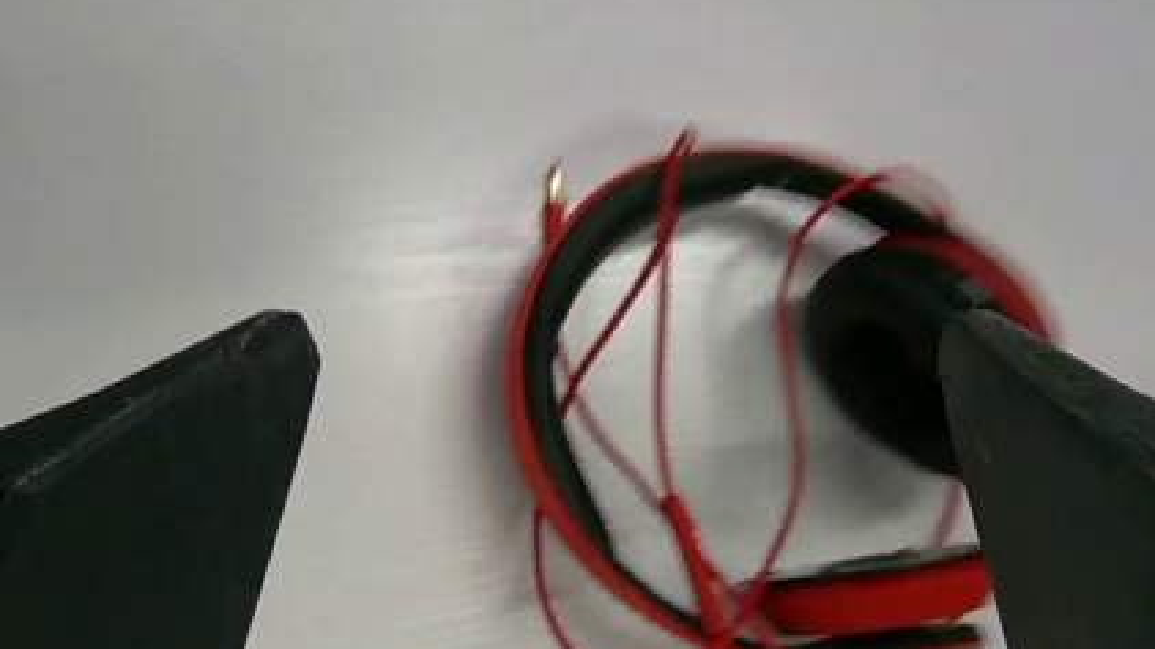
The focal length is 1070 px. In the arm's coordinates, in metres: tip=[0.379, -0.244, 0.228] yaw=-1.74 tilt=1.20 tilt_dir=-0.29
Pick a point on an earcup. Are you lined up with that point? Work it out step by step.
Earcup: at (879, 308)
Where the gripper would land, going straight down: (444, 452)
Error right in the picture: about 0.135 m
Error up in the picture: about 0.046 m
Picture right, in the arm's axes = (cos(yaw), sin(yaw)) = (cos(-1.74), sin(-1.74)) = (-0.168, -0.986)
Picture up, in the arm's axes = (-sin(yaw), cos(yaw)) = (0.986, -0.168)
Move = error right * picture right + error up * picture up = 0.135 * (-0.168, -0.986) + 0.046 * (0.986, -0.168) = (0.023, -0.141) m
Target = tip + move = (0.379, -0.244) + (0.023, -0.141) = (0.402, -0.385) m
Length of the move = sqrt(0.023^2 + (-0.141)^2) = 0.143 m
Lined up (within 0.02 m)? 0.143 >= 0.02, so no
